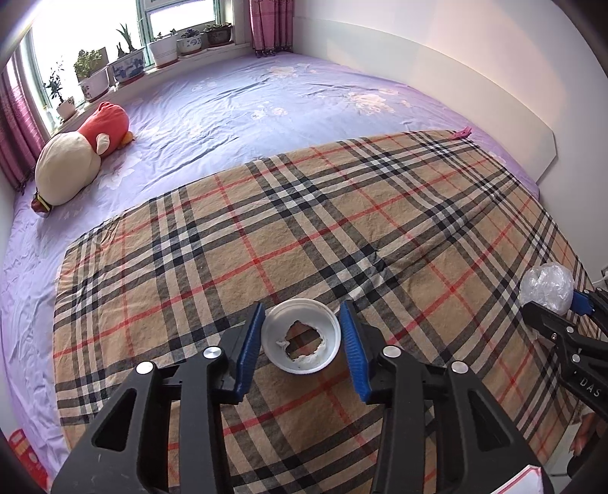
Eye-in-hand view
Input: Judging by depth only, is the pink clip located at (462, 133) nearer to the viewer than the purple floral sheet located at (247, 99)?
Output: yes
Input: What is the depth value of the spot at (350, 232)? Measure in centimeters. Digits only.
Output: 16.0
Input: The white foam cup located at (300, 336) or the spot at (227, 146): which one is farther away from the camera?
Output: spot at (227, 146)
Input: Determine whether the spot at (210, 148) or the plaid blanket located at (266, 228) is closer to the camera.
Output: plaid blanket located at (266, 228)
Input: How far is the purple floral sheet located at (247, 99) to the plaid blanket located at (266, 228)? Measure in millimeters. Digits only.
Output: 944
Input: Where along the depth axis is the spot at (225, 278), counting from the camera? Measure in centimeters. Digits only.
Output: 14.0
